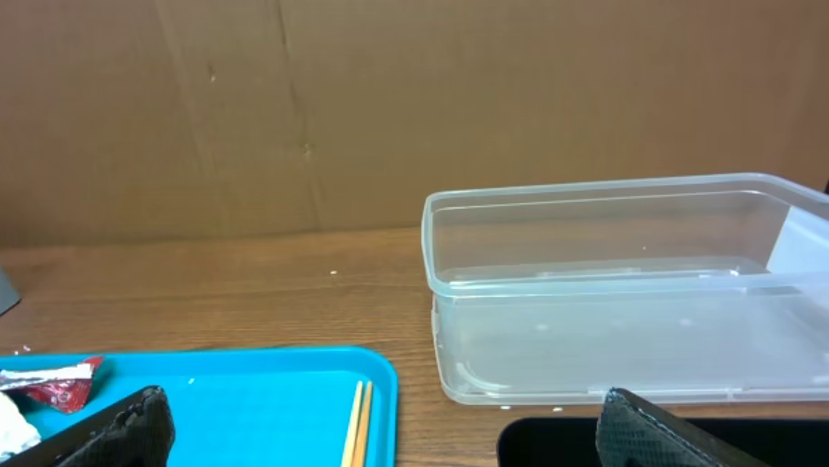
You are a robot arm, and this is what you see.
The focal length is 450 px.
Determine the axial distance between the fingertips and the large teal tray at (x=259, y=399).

Roughly 0.203 m ahead of the tips.

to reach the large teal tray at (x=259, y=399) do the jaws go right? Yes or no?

no

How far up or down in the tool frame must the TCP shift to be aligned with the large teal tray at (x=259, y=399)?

It's 0.190 m down.

